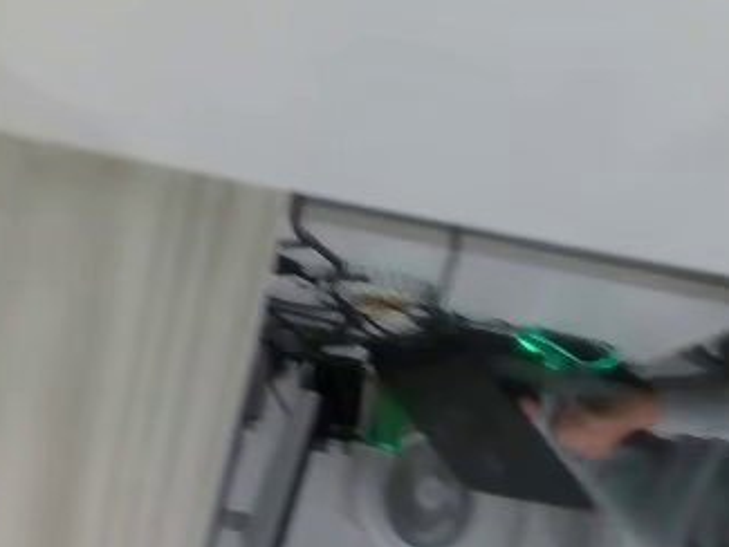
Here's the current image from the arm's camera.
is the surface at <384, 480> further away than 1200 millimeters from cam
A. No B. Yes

B

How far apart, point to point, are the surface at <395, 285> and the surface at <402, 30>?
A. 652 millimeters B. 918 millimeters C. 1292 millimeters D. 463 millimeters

B

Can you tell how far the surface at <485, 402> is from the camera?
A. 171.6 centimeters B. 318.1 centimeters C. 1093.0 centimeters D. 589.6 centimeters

A

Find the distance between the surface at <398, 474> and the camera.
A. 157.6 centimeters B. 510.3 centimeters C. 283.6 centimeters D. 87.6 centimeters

C

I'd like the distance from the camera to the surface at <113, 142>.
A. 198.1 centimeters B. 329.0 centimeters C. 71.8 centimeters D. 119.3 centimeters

C

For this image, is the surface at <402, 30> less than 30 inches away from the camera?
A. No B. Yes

B

